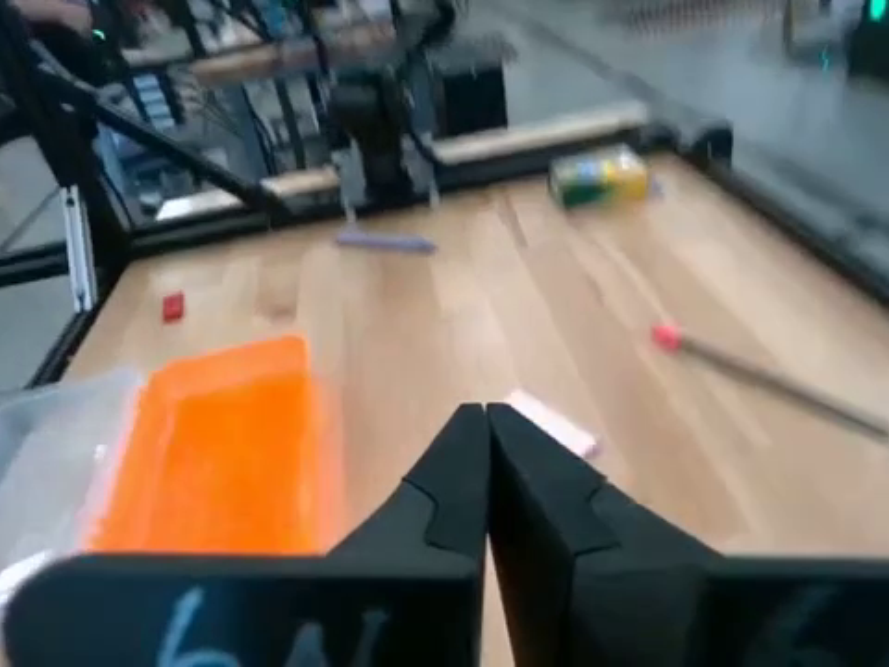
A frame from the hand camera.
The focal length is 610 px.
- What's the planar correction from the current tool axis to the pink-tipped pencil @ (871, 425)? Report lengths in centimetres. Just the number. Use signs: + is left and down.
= -27.5, 13.5
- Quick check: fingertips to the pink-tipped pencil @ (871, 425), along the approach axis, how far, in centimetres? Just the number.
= 24.6
